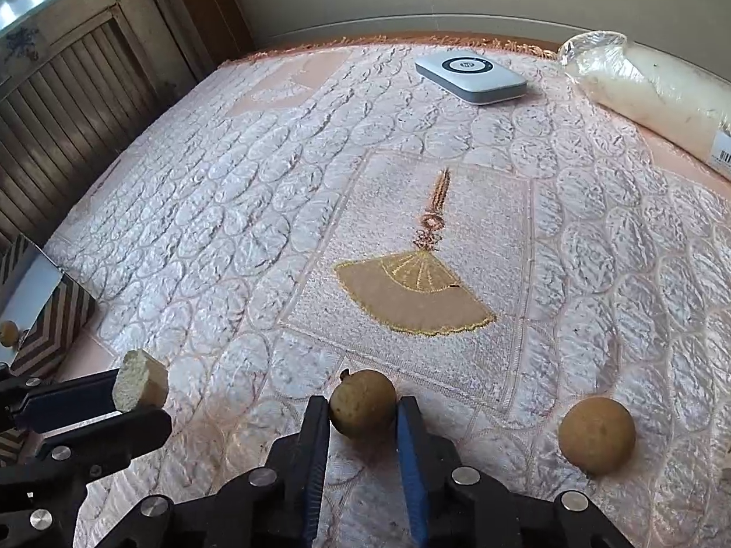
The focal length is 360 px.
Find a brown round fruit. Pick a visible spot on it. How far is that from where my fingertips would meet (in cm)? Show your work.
Where the fingertips would meet: at (357, 416), depth ≈ 12.9 cm
Brown round fruit: at (362, 409), depth ≈ 11.3 cm
Ahead = object depth - fingertip depth = 11.3 - 12.9 = -1.6 cm
Right of the fingertips ≈ 0.2 cm
Down from the fingertips ≈ -0.7 cm
Distance = sqrt(ahead^2 + right^2 + down^2) = sqrt((-1.6)^2 + 0.2^2 + (-0.7)^2) = 1.8 cm
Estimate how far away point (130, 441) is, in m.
0.106
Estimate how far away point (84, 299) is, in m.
0.197
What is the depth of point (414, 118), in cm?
22.7
